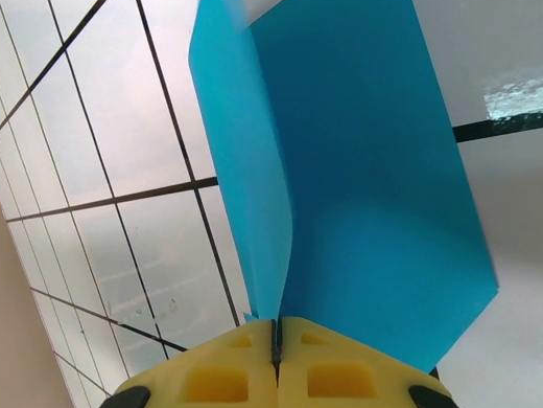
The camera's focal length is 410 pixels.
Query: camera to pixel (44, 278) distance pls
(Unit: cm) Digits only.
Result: 49.8
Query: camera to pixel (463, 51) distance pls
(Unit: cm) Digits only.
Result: 9.3
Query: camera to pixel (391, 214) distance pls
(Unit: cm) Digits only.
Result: 11.7
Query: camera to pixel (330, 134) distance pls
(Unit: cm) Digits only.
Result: 12.3
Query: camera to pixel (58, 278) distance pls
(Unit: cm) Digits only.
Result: 44.4
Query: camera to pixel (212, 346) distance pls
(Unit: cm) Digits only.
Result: 7.7
